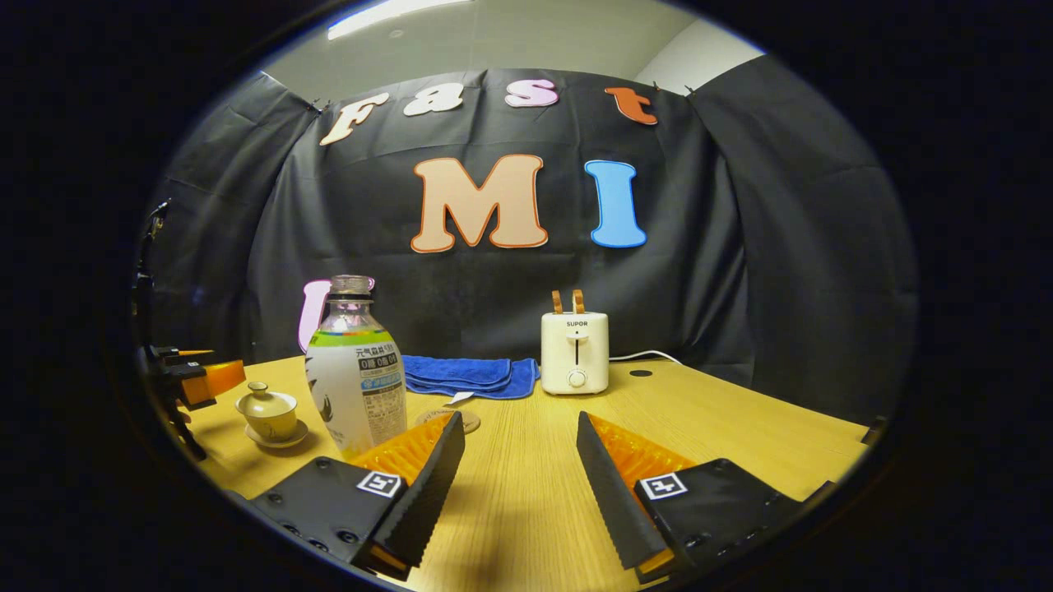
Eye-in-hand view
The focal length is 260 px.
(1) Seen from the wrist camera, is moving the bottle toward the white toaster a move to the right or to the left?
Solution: right
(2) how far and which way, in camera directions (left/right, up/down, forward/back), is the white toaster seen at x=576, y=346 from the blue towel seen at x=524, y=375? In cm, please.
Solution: right 9.5 cm; up 10.3 cm; back 13.1 cm
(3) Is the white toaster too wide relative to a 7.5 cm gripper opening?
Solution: yes
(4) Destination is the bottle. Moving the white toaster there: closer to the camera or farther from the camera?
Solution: closer
